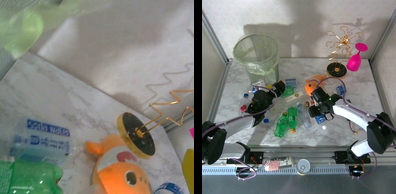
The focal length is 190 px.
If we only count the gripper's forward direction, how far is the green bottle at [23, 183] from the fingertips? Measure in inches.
3 inches
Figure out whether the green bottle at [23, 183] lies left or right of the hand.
Left
